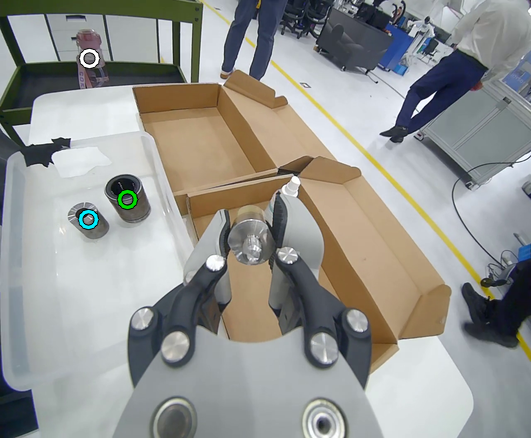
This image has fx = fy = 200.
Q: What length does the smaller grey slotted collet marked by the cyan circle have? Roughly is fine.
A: roughly 60 millimetres
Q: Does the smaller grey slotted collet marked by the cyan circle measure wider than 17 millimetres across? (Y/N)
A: Y
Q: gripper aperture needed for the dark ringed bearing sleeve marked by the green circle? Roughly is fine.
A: roughly 52 millimetres
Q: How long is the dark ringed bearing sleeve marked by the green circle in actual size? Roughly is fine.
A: roughly 81 millimetres
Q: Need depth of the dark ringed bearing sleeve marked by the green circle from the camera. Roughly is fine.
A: roughly 288 millimetres
